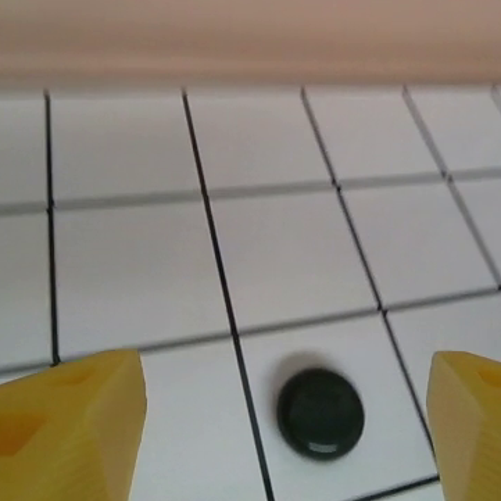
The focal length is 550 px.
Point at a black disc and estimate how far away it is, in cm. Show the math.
Position in the image: (319, 412)
Opposite edges: (287, 382), (352, 447)
Size in pixels = sqrt((352 - 287)^2 + (447 - 382)^2) = 92 px
True size: about 4.7 cm
Depth = focal length * true size / size in pixels = 550 * 4.7 / 92 = 28.1 cm
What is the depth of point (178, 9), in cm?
41.2
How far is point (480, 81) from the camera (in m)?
0.535
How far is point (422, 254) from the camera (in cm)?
39.4
